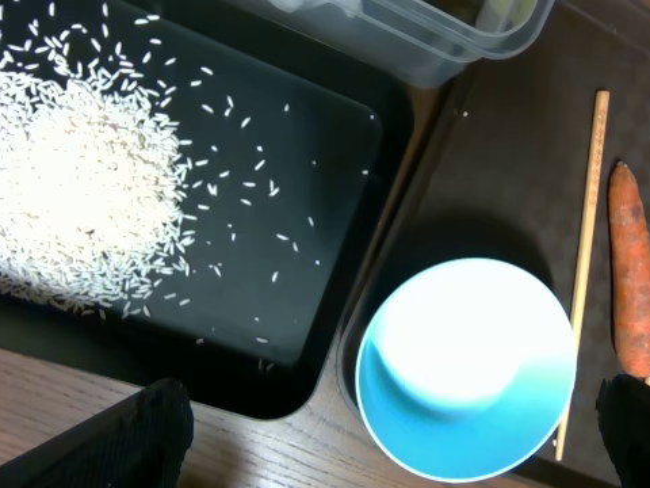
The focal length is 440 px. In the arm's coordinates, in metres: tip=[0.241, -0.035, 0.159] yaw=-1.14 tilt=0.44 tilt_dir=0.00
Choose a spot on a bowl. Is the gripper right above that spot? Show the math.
Bowl: at (465, 365)
Where the gripper would land: (335, 287)
Error right in the picture ~ 0.075 m
Error up in the picture ~ -0.045 m
Picture right, in the arm's axes = (cos(yaw), sin(yaw)) = (cos(-1.14), sin(-1.14)) = (0.418, -0.909)
Picture up, in the arm's axes = (-sin(yaw), cos(yaw)) = (0.909, 0.418)
Move = error right * picture right + error up * picture up = 0.075 * (0.418, -0.909) + (-0.045) * (0.909, 0.418) = (-0.010, -0.087) m
Target = tip + move = (0.241, -0.035) + (-0.010, -0.087) = (0.231, -0.122) m
Length of the move = sqrt((-0.010)**2 + (-0.087)**2) = 0.088 m
Lined up (within 0.02 m)? 0.088 >= 0.02, so no
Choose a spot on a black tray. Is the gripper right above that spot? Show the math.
Black tray: at (344, 126)
Where the gripper would land: (335, 287)
Error right in the picture ~ 0.005 m
Error up in the picture ~ 0.092 m
Picture right, in the arm's axes = (cos(yaw), sin(yaw)) = (cos(-1.14), sin(-1.14)) = (0.418, -0.909)
Picture up, in the arm's axes = (-sin(yaw), cos(yaw)) = (0.909, 0.418)
Move = error right * picture right + error up * picture up = 0.005 * (0.418, -0.909) + 0.092 * (0.909, 0.418) = (0.086, 0.034) m
Target = tip + move = (0.241, -0.035) + (0.086, 0.034) = (0.327, -0.001) m
Length of the move = sqrt(0.086**2 + 0.034**2) = 0.092 m
Lined up (within 0.02 m)? 0.092 >= 0.02, so no
